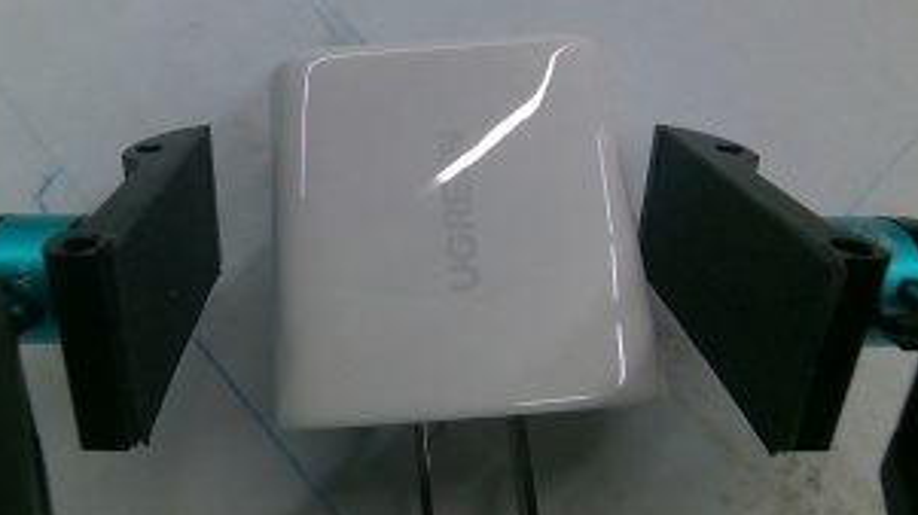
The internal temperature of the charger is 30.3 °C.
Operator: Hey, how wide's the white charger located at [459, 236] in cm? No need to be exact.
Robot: 4 cm
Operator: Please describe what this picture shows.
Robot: The picture shows a glossy, pale, block-shaped UGREEN charger positioned between the two dark jaws of a gripper, above a light surface marked with blue lines.
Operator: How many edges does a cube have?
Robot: A cube has twelve edges.
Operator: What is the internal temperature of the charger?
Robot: The internal temperature of the charger is 30.3 °C.
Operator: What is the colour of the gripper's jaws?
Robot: The gripper's jaws are black.
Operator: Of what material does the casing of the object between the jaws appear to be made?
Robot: The casing appears to be made of plastic.
